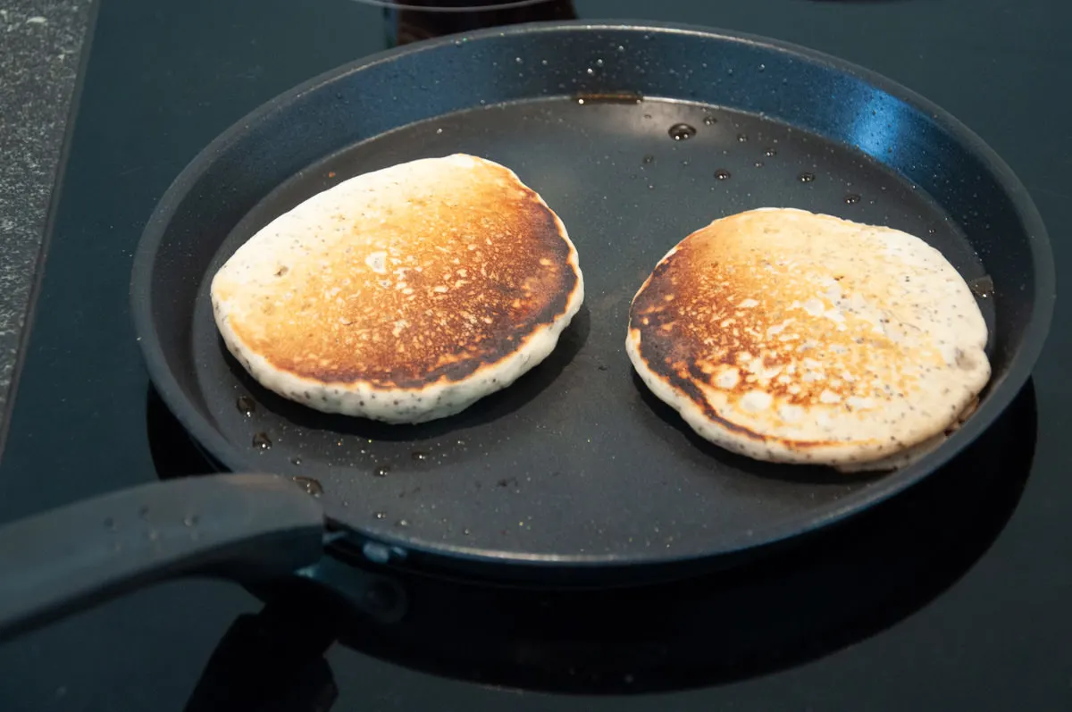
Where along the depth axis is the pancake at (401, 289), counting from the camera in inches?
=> Around 17.3 inches.
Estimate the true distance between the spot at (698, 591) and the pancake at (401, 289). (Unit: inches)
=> Around 4.8 inches.
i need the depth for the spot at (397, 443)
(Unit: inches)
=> Around 16.6 inches.
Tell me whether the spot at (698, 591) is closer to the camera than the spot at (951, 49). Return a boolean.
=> True
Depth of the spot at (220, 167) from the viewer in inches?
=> Around 18.8 inches.
